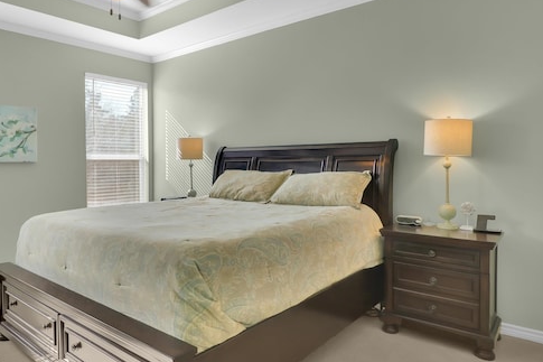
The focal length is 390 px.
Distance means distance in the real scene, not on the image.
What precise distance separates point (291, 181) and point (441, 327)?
163cm

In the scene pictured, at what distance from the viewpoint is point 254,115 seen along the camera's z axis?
4441 millimetres

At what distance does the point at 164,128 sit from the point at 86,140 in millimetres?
1044

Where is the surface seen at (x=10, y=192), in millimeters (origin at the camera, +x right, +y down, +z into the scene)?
(-2883, 123, 4224)

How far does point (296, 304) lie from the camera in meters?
2.14

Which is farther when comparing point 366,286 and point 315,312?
point 366,286

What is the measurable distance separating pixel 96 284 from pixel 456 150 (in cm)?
245

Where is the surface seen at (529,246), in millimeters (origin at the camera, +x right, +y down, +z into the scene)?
(1828, 460, 2794)

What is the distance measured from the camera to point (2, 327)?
2.65 m

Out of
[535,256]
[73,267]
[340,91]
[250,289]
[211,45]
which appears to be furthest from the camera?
[211,45]

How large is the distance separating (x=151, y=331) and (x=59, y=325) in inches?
31.7

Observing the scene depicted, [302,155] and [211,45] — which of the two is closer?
[302,155]

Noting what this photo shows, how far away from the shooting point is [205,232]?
6.85 ft

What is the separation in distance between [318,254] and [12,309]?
2.08m

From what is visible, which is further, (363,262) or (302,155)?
(302,155)

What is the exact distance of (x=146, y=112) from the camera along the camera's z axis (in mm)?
5603

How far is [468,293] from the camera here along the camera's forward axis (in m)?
2.56

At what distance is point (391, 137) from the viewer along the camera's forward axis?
11.2 feet

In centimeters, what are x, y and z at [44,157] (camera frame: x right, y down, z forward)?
(-267, -28, 448)

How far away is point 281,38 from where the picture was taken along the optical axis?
13.6 feet

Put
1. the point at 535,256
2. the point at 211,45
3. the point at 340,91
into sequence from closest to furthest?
the point at 535,256, the point at 340,91, the point at 211,45

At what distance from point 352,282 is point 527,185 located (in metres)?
1.43

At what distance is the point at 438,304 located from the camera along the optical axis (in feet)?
8.80
